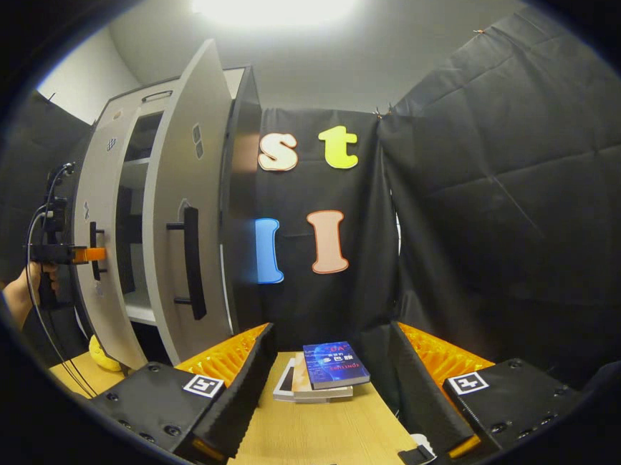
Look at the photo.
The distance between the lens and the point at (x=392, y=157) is 39.1 inches.
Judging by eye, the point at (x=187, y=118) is 9.8 inches from the camera.
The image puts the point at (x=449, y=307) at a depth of 27.2 inches.
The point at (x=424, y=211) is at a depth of 31.9 inches.
